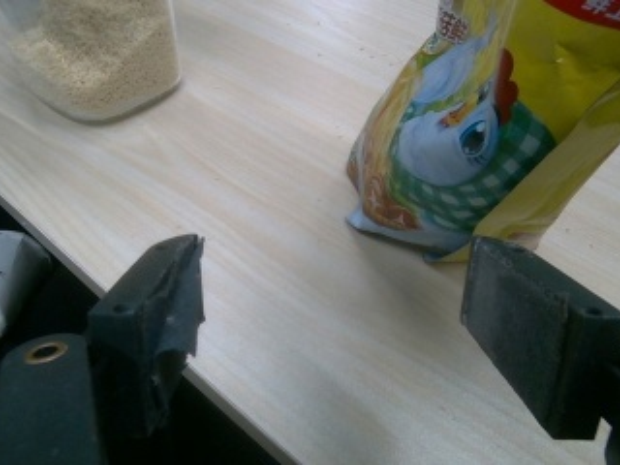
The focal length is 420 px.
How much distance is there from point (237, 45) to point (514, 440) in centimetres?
26.6

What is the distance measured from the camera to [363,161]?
0.171m

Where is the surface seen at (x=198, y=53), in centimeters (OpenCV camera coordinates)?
(-7.3, -11.7, 27.0)

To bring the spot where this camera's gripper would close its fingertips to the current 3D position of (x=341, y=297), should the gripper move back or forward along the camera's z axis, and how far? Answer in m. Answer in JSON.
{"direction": "forward", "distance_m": 0.052}

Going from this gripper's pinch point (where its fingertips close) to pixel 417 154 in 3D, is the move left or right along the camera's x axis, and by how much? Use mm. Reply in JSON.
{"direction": "right", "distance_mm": 28}

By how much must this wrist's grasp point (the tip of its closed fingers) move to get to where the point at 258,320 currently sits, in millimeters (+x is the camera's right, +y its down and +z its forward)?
(-23, 26, 42)

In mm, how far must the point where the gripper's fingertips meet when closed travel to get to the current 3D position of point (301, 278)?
57

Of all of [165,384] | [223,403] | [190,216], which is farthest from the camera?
[190,216]

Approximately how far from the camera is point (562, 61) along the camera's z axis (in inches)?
3.27

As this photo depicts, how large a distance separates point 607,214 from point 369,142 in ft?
0.421

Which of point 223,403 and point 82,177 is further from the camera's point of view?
point 82,177

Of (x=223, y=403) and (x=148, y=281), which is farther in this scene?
(x=223, y=403)

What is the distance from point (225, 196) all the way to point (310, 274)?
0.182 feet

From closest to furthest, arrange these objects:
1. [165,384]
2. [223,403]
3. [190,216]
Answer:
[165,384] < [223,403] < [190,216]

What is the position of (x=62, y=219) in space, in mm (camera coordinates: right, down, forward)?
(-106, -5, 176)

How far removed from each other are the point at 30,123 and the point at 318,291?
178 mm

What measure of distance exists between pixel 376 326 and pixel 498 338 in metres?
0.070

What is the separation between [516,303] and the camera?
3.32 inches

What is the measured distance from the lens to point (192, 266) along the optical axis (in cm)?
9.1

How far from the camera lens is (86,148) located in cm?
20.6

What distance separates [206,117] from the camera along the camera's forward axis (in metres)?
0.227

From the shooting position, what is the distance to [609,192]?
215 mm

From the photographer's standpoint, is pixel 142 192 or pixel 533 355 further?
pixel 142 192

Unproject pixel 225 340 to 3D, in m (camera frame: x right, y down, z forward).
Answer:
(-0.030, 0.038, 0.149)

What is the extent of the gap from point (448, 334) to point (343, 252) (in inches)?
2.01

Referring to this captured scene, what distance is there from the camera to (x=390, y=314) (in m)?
0.161

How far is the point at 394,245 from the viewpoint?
0.182 m
